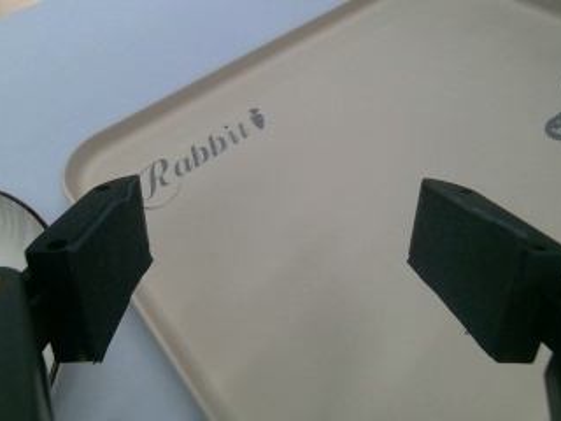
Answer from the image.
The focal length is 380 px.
Input: Can you tell me whether pixel <9, 155> or pixel <174, 339> is closer to the camera?
Output: pixel <174, 339>
Input: Please verify whether the lens is less than 10 cm from pixel <383, 204>.
Output: No.
Input: Is pixel <155, 316> nearer than 10 cm to the camera or not?
Output: No.
Input: How far from the camera would you say pixel <221, 78> is? Answer in cm. No need to be exact. Digits only.
Output: 27
Input: closest to cam between pixel <558, 130> and pixel <362, 360>?
Output: pixel <362, 360>
Input: Could you work out the distance between pixel <155, 316> and pixel <221, 78>? Answer in cm. No need to be exact. Digits only.
Output: 17
